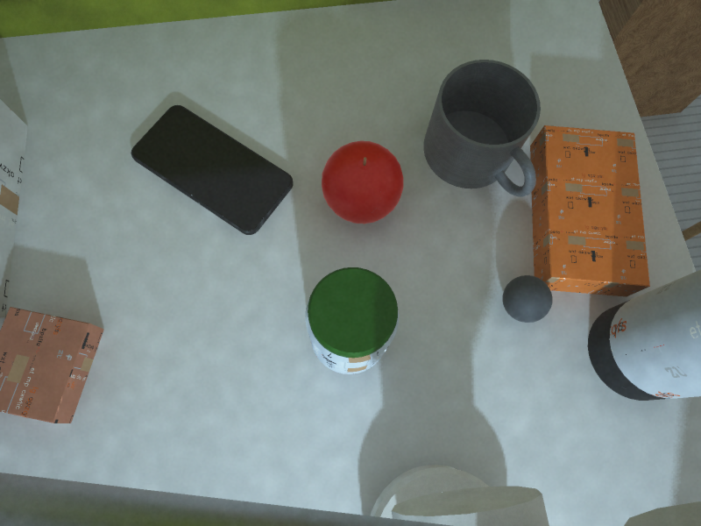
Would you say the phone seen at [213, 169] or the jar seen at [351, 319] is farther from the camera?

The phone

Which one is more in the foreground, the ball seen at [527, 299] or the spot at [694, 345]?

The spot at [694, 345]

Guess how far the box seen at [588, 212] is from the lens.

0.471 m

